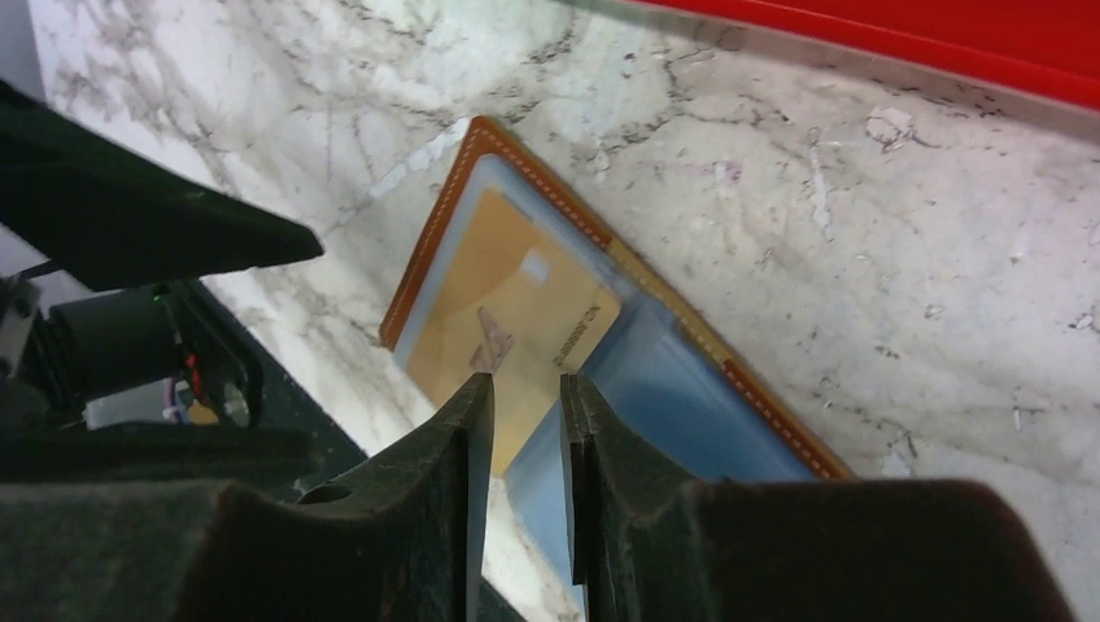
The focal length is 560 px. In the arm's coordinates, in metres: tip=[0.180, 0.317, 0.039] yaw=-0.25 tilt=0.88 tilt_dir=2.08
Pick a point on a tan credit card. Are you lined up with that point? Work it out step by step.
Tan credit card: pixel (524, 311)
Spot straight below the gripper: (567, 365)
Gap right in the picture ≈ -0.016 m
Gap up in the picture ≈ 0.014 m
Picture right, in the arm's axes = (cos(yaw), sin(yaw)) = (cos(-0.25), sin(-0.25)) = (0.969, -0.247)
Picture up, in the arm's axes = (-sin(yaw), cos(yaw)) = (0.247, 0.969)
Move = gap right * picture right + gap up * picture up = -0.016 * (0.969, -0.247) + 0.014 * (0.247, 0.969) = (-0.012, 0.018) m
Target = tip + move = (0.180, 0.317) + (-0.012, 0.018) = (0.168, 0.335) m
Length of the move = sqrt((-0.012)^2 + 0.018^2) = 0.022 m
Lined up (within 0.02 m)? 0.022 >= 0.02, so no
